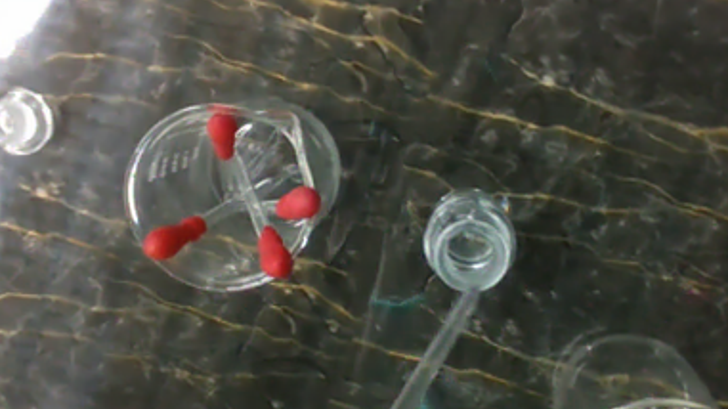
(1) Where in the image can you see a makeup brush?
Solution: can't see any makeup brush
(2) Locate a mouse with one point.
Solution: can't see any mouse
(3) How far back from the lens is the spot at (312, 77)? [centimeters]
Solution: 47.6 centimetres
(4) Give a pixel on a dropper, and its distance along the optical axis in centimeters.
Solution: (415, 379), 49.7 centimetres
